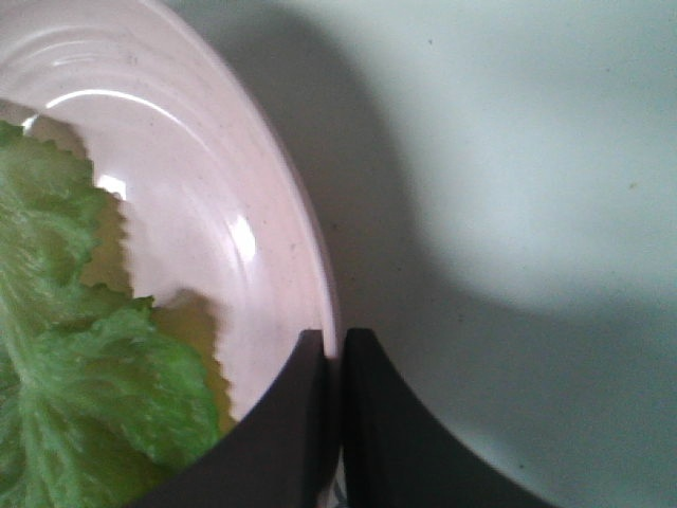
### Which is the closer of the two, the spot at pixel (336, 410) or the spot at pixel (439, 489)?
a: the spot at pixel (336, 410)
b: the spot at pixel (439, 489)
b

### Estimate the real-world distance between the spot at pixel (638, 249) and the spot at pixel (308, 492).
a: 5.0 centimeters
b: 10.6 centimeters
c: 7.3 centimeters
b

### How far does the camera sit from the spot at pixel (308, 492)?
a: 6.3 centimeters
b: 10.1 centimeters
a

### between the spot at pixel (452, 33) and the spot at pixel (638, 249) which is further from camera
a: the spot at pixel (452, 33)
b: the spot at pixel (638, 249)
a

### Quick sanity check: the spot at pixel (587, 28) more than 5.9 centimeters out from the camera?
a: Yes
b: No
a

